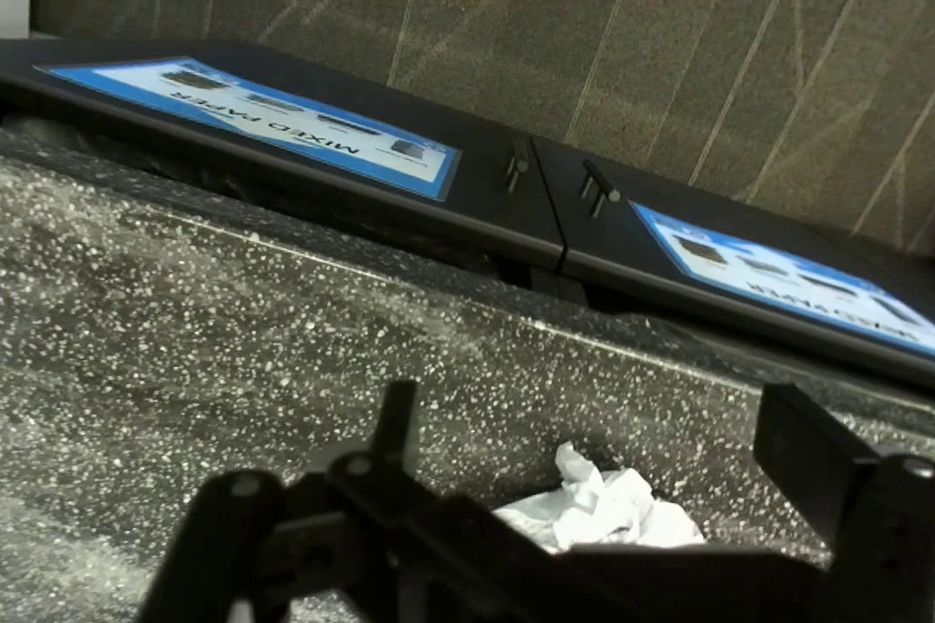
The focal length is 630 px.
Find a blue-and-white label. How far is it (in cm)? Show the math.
Position in the image: (176, 85)
Edges: (113, 64), (453, 174)
Size in pixels = √((453 − 113)² + (174 − 64)²) = 357 px
Real size ≈ 28.7 cm
Depth = focal length × real size / size in pixels = 630 × 28.7 / 357 = 50.6 cm
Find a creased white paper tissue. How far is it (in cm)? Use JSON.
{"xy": [602, 509], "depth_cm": 27.1}
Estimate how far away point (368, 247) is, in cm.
28.3
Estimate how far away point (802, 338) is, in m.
0.449
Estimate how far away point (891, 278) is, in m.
0.749
